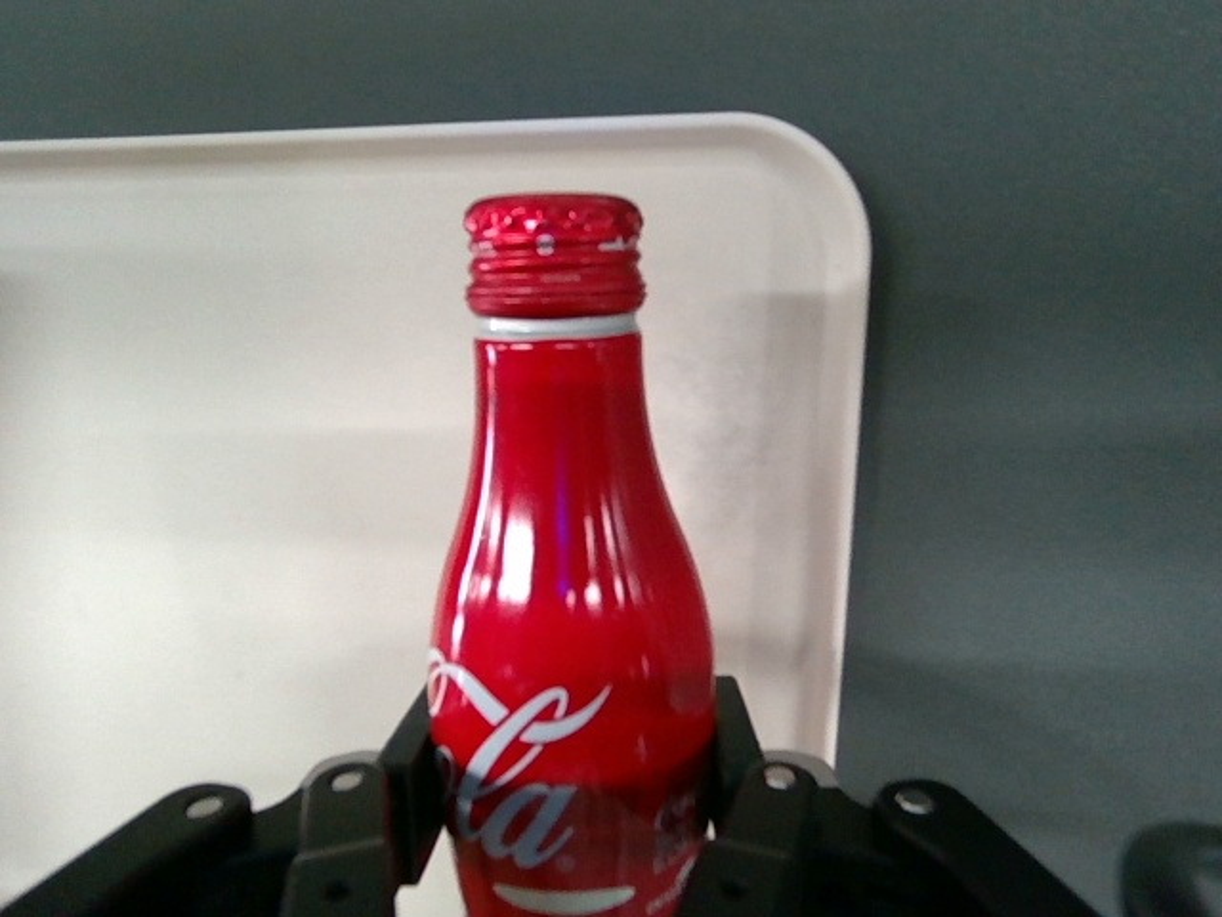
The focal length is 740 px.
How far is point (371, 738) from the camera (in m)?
0.233
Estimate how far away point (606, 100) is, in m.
0.207
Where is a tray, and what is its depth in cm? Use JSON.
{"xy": [159, 616], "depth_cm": 24.5}
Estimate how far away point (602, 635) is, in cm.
10.4
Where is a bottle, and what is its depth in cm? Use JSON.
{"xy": [569, 654], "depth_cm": 10.3}
